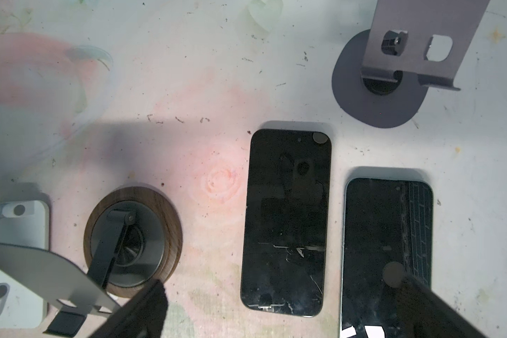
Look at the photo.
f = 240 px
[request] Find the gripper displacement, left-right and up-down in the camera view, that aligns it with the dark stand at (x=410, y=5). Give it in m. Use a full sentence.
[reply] Relative to where the gripper currently aims, the dark stand at (x=410, y=5) lies 0.078 m to the right and 0.097 m up.
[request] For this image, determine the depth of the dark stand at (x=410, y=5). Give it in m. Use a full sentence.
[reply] The camera depth at the dark stand at (x=410, y=5) is 0.140 m.
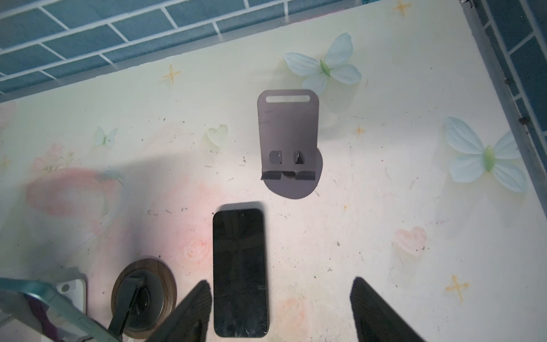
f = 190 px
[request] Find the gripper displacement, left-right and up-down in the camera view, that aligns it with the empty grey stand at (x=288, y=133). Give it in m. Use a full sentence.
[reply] Relative to where the gripper currently aims, the empty grey stand lies 0.012 m to the right and 0.037 m up.
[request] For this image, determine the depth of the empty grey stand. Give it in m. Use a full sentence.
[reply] The camera depth at the empty grey stand is 0.198 m.
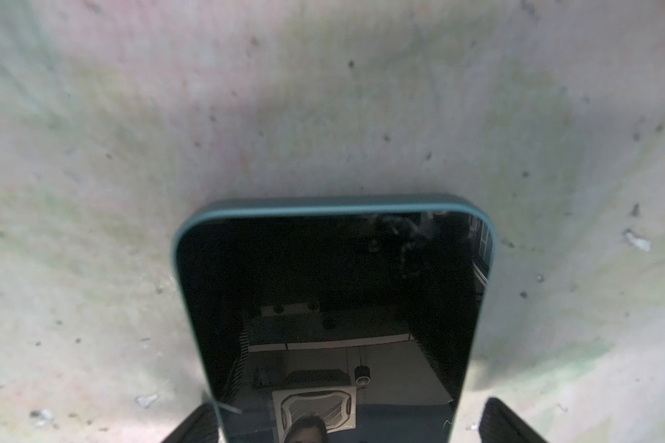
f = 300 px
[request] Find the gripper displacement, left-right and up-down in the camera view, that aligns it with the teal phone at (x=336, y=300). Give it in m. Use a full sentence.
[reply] Relative to where the gripper currently aims, the teal phone at (x=336, y=300) lies 0.002 m to the left and 0.043 m up.
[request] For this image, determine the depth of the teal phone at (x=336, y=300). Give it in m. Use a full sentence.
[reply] The camera depth at the teal phone at (x=336, y=300) is 0.075 m.
